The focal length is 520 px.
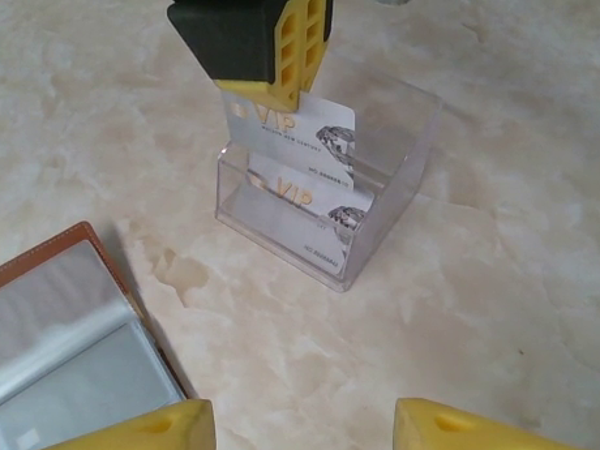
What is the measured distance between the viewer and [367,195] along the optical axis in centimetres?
29.0

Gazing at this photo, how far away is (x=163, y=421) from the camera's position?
81mm

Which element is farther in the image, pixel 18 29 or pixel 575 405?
pixel 18 29

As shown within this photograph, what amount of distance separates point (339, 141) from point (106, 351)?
0.18m

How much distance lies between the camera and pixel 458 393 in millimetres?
278

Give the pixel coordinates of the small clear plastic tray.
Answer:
(391, 202)

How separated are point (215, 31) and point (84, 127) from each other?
23.9 centimetres

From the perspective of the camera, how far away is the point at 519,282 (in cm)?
30.8

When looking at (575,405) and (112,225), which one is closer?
(575,405)

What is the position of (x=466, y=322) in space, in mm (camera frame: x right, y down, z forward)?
(97, 57, 298)

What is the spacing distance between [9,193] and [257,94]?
0.25 m

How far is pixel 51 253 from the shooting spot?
32.3 centimetres

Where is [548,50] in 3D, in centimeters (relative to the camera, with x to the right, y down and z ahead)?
(19.9, -14.0, 40.8)

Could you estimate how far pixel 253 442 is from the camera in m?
0.27

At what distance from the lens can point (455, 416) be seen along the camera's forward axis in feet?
0.27

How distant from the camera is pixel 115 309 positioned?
1.017 ft

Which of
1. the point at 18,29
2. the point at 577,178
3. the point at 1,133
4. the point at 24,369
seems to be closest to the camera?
the point at 24,369

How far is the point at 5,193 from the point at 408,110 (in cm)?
30.9
